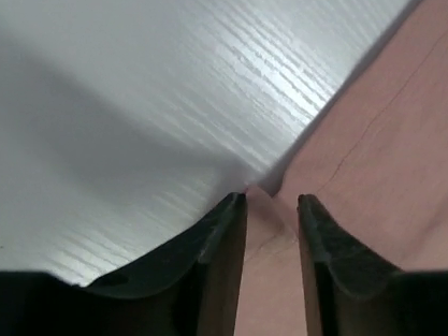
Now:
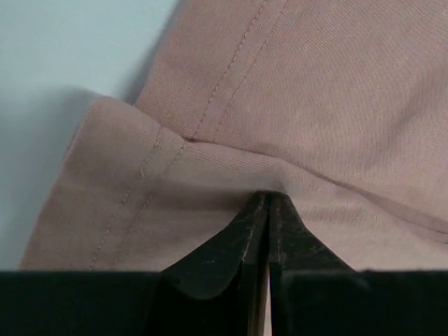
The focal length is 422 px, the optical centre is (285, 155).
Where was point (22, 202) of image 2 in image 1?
out of view
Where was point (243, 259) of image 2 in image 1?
on the gripper
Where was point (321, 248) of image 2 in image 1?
on the gripper
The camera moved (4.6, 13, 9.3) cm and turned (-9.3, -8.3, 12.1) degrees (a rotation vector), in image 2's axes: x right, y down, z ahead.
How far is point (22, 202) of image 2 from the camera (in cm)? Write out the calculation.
Match in image 1: out of view, so can't triangulate
Depth by eye ≈ 12.4 cm
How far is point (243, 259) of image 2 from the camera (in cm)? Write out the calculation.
Match in image 1: it moves with the camera, so can't triangulate
Depth by eye ≈ 8.6 cm
